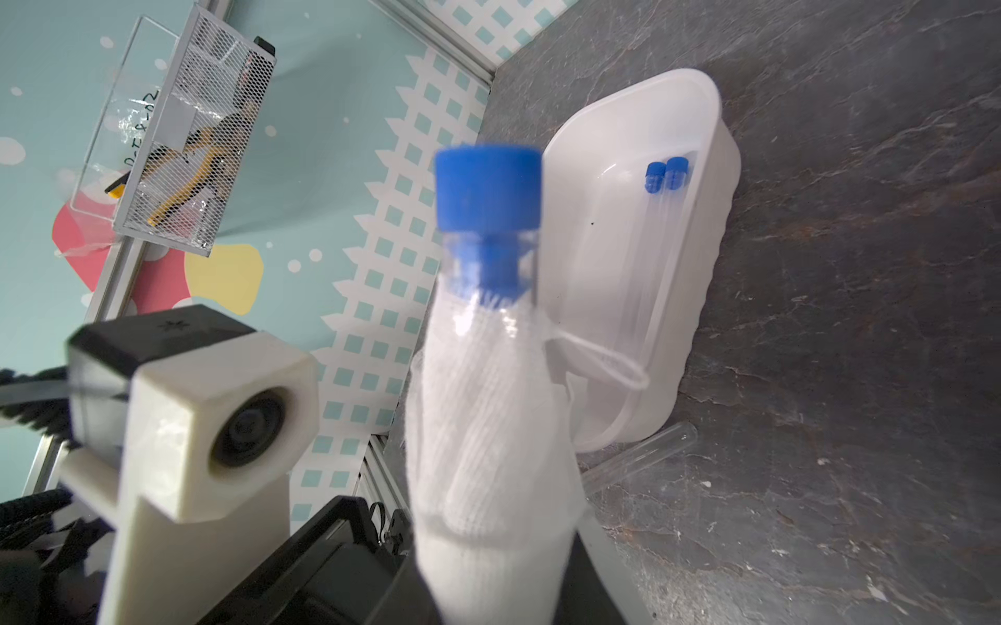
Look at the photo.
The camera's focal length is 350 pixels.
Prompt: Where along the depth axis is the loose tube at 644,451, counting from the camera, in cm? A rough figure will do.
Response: Estimated at 25 cm.

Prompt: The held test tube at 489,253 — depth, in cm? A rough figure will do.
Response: 5 cm from the camera.

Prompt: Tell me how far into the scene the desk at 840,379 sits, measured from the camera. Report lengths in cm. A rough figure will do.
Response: Looks like 18 cm.

